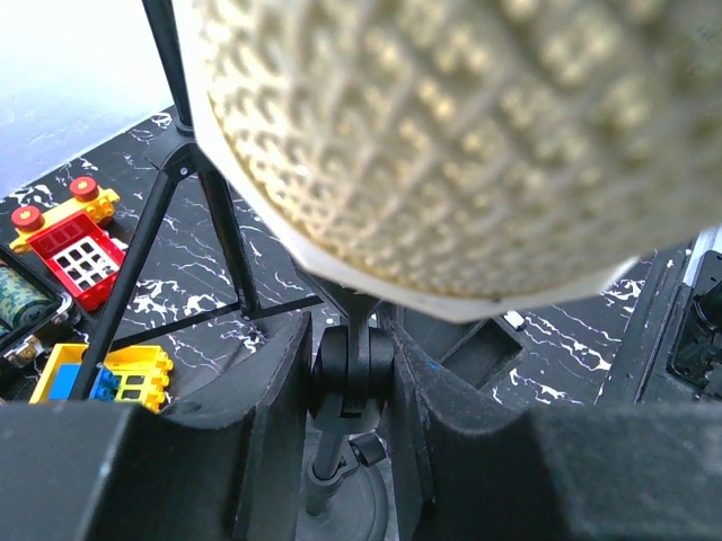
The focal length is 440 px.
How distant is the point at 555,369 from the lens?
437 mm

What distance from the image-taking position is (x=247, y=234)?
533 mm

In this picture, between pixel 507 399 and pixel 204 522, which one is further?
pixel 507 399

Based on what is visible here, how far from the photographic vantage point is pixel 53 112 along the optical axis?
1.860 ft

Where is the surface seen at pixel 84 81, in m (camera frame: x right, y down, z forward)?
(-0.359, -0.257, 0.582)

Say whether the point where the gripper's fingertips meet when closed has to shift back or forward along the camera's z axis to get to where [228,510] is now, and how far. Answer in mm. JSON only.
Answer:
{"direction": "back", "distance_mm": 108}

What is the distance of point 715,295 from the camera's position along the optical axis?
0.457 m

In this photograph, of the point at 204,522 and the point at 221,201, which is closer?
the point at 204,522

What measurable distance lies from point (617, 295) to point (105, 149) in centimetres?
69.4

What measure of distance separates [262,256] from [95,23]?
1.249 feet

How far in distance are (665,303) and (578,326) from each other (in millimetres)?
116

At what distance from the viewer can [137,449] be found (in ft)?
0.106

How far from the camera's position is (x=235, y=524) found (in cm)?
4.5

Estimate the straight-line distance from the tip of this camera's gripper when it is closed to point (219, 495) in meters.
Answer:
0.111

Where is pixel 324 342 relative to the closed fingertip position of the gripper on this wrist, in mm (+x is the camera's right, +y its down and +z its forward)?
(-6, 1, -28)

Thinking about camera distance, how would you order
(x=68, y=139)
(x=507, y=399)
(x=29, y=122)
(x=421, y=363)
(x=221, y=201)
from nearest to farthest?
(x=421, y=363) → (x=221, y=201) → (x=507, y=399) → (x=29, y=122) → (x=68, y=139)

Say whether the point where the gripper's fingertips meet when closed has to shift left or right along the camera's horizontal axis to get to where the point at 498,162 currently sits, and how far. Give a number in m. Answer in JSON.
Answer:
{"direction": "right", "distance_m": 0.018}

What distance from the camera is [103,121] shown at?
0.625m

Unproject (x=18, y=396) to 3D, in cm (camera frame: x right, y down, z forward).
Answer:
(-30.9, 11.3, 40.3)

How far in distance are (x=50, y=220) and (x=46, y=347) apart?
14.7 centimetres

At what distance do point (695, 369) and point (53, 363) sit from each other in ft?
2.006

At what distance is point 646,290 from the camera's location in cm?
50.0

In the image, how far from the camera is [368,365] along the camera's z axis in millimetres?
117

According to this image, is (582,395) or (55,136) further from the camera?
(55,136)

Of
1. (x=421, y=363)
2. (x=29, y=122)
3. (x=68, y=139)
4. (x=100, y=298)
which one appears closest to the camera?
(x=421, y=363)

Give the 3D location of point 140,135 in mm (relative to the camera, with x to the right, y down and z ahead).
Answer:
(-312, -204, 645)

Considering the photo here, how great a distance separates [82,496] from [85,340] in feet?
1.590
